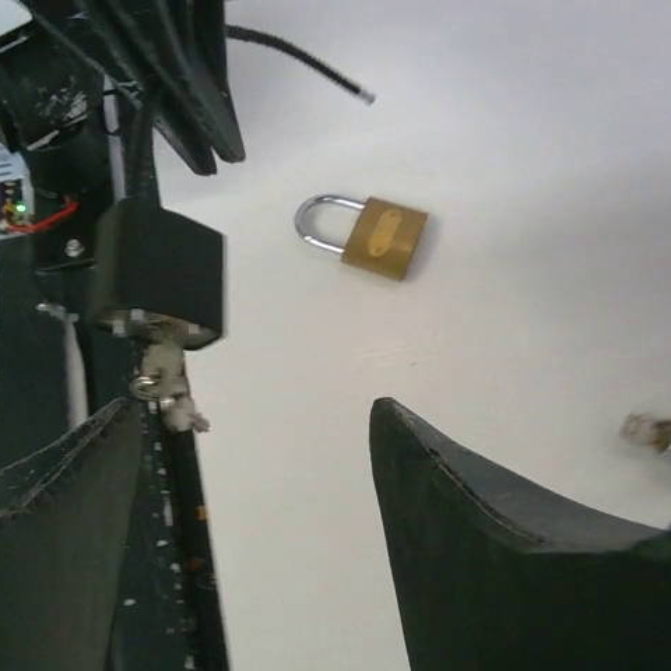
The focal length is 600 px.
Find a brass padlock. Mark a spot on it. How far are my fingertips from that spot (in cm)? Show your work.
Where the fingertips would meet: pixel (251, 408), depth ≈ 14.9 cm
Brass padlock: pixel (387, 229), depth ≈ 47.1 cm
Ahead = object depth - fingertip depth = 47.1 - 14.9 = 32.2 cm
Right of the fingertips ≈ 10.5 cm
Down from the fingertips ≈ -10.1 cm
Total distance = √(ahead² + right² + down²) = √(32.2² + 10.5² + (-10.1)²) = 35.3 cm
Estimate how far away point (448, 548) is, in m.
0.087
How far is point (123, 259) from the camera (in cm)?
14.4
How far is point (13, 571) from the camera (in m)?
0.074
